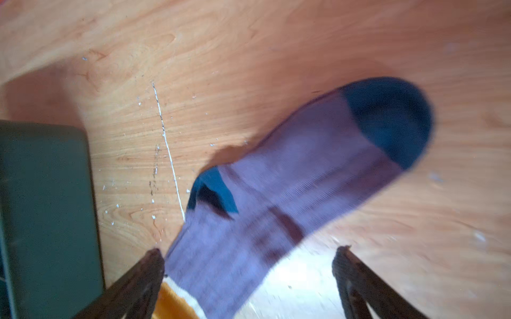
Query: Should the hand be moved left or right to match up with the argyle sock at (x=354, y=137)?
Result: right
Query: The argyle sock at (x=354, y=137) — how far ahead of the fingertips along the approach axis, in cm?
Result: 6 centimetres
